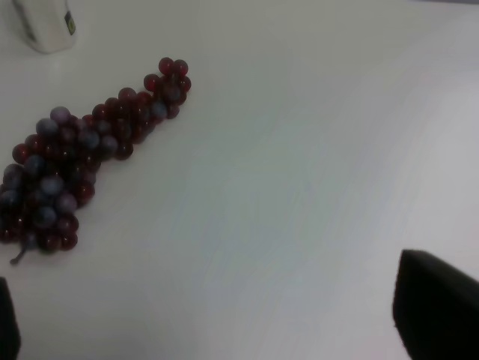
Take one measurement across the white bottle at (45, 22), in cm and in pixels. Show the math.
Physical size ≈ 5.6 cm
Endpoints: (23, 29), (72, 14)
Size in pixels = √((72 − 23)² + (29 − 14)²) = 51 px
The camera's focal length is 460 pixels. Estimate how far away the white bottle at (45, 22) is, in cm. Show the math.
Depth = focal length × physical size / size in pixels = 460 × 5.6 / 51 = 50.5 cm
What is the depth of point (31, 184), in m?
0.387
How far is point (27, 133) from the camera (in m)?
0.473
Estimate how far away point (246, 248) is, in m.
0.398
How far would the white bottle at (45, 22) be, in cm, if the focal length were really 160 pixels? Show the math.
Depth = focal length × physical size / size in pixels = 160 × 5.6 / 51 = 17.6 cm
